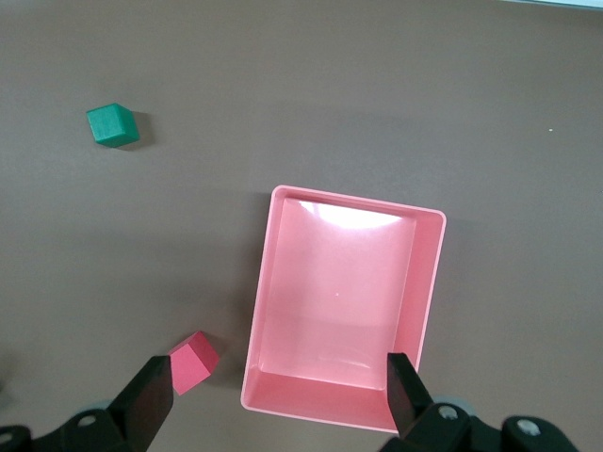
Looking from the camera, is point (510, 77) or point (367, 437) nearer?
point (510, 77)

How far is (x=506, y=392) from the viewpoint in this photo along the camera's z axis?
60.7 centimetres

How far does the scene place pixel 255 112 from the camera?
585mm

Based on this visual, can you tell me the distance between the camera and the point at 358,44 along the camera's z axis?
0.575m

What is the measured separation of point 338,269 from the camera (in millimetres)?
596

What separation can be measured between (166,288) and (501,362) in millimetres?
573

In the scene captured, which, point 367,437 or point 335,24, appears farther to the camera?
point 367,437

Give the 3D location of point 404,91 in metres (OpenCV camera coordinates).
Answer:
(0.161, -0.216, 0.579)

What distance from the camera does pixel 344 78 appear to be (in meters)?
0.579

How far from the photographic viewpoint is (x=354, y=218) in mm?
590

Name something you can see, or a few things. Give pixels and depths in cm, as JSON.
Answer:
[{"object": "pink bin", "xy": [343, 315], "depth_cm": 60.1}]

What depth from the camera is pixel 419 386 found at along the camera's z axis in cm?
12.1

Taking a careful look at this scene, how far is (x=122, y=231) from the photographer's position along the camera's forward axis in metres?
0.601

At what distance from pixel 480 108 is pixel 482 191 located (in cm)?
13.2

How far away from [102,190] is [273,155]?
0.289 meters

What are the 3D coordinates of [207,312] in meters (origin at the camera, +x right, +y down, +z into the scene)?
(-0.160, 0.141, 0.607)

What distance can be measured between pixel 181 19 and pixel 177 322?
0.494 metres
